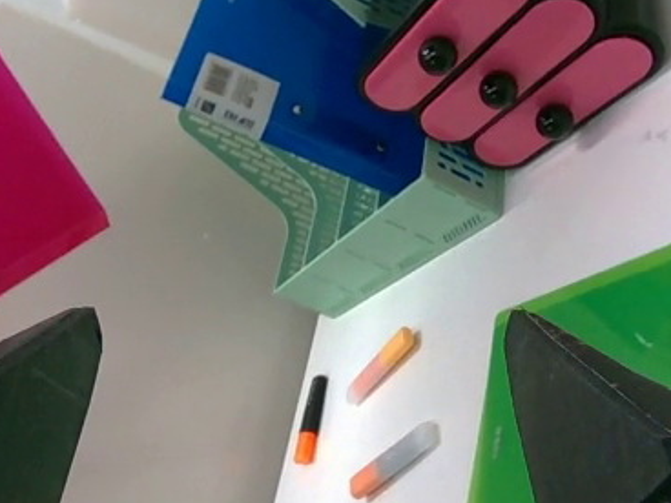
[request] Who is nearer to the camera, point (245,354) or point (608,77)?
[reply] point (608,77)
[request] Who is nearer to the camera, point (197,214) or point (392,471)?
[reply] point (392,471)
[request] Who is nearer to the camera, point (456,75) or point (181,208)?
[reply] point (456,75)
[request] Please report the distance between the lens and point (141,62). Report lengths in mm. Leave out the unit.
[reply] 1043
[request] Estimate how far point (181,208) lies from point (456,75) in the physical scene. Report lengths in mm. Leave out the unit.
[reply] 543
